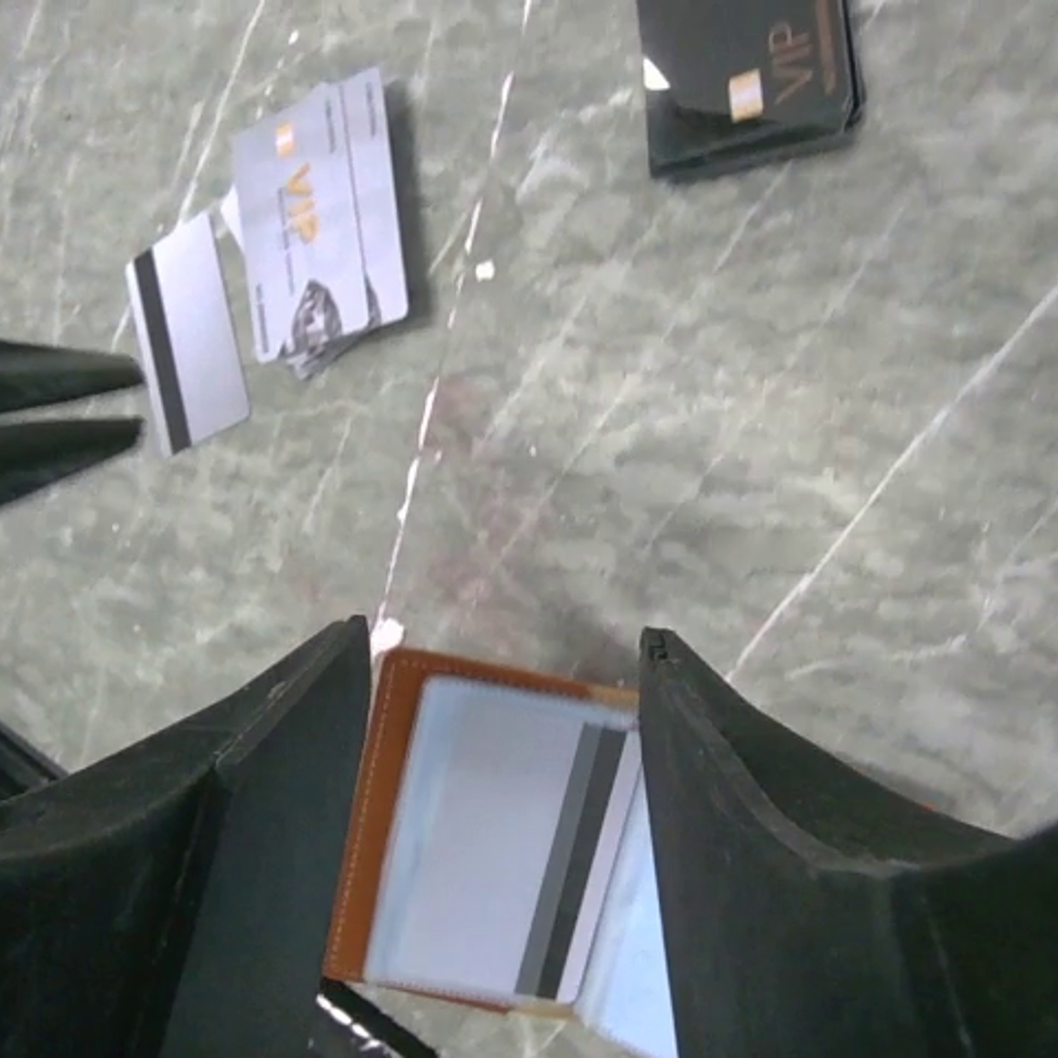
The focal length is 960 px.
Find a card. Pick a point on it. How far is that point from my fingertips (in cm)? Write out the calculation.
Where the fingertips would meet: at (498, 645), depth ≈ 14.9 cm
Card: at (307, 281), depth ≈ 33.1 cm
Forward = object depth - fingertip depth = 33.1 - 14.9 = 18.2 cm
Right of the fingertips ≈ -7.3 cm
Down from the fingertips ≈ -10.3 cm
Straight-line distance = sqrt(forward^2 + right^2 + down^2) = sqrt(18.2^2 + (-7.3)^2 + (-10.3)^2) = 22.1 cm
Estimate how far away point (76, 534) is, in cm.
42.3
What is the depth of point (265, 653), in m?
0.36
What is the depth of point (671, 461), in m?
0.27
